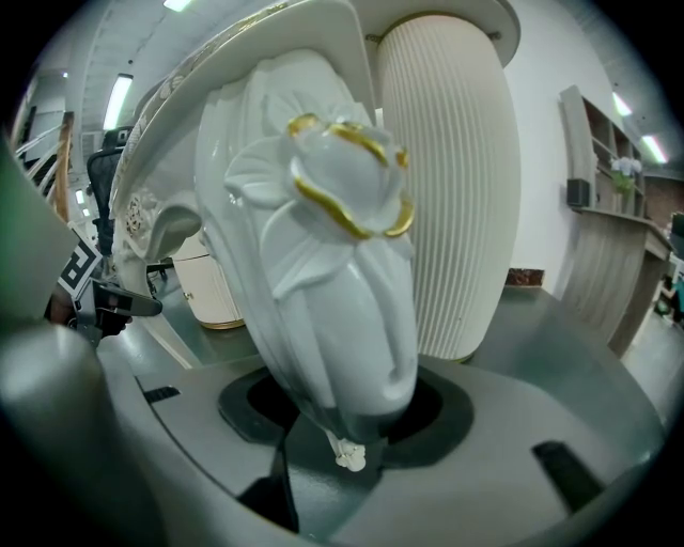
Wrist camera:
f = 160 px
viewer distance to the fluted pedestal @ (x=449, y=182):
0.14 metres
3D distance between pixel (x=422, y=162) and pixel (x=426, y=340):
0.26 metres
